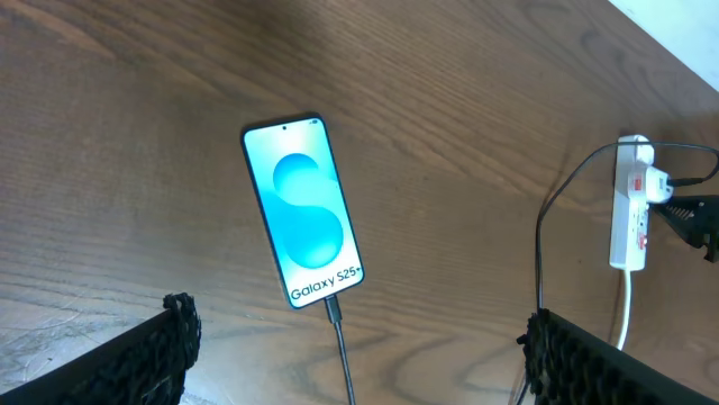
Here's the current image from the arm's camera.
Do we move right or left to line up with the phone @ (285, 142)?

left

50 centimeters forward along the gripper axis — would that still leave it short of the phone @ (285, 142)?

no

